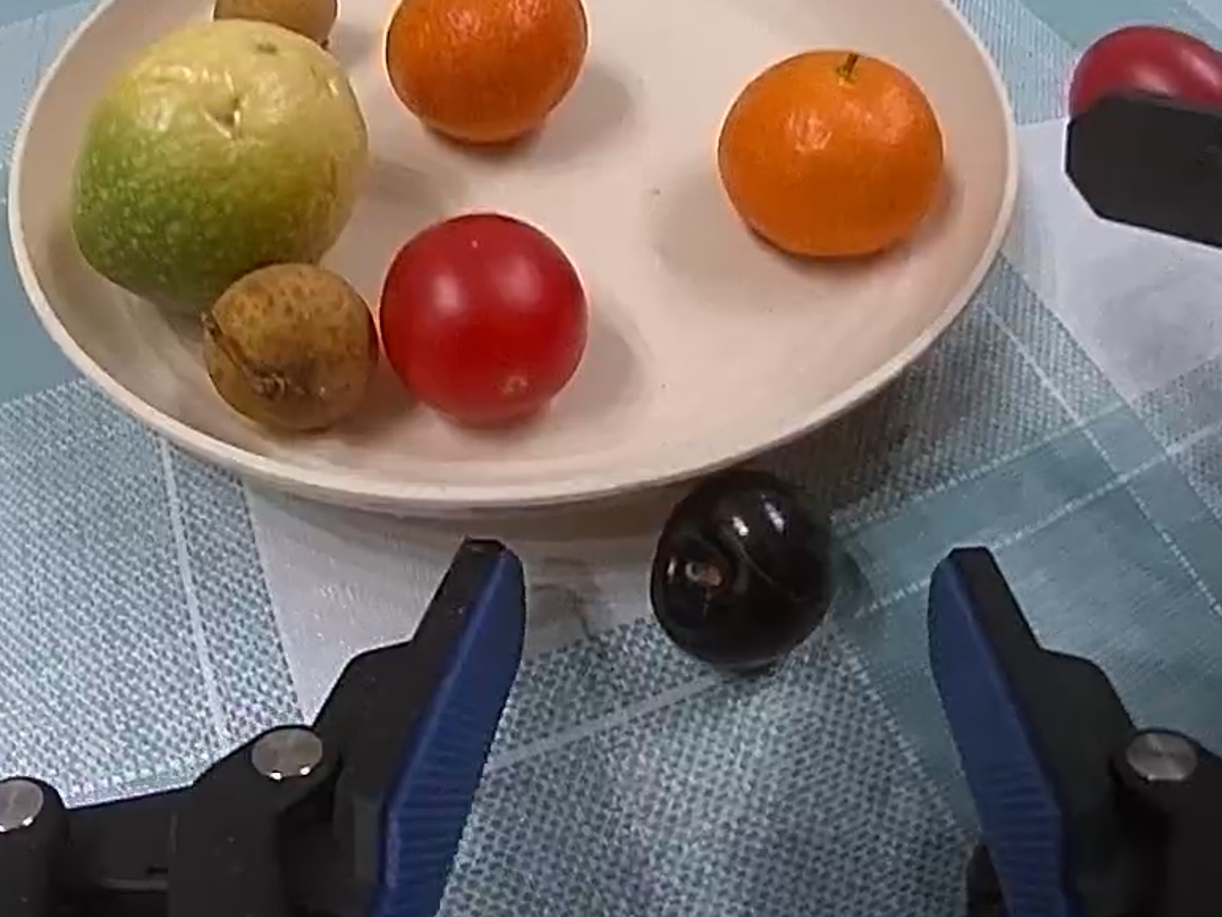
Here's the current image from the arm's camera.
Input: How far should the jaws open to grab the glossy dark plum @ x=741, y=569?
Output: 2.4 centimetres
Input: Hey, which is nearer the camera, the glossy dark plum @ x=741, y=569 or the round cream plate @ x=909, y=16?
Output: the glossy dark plum
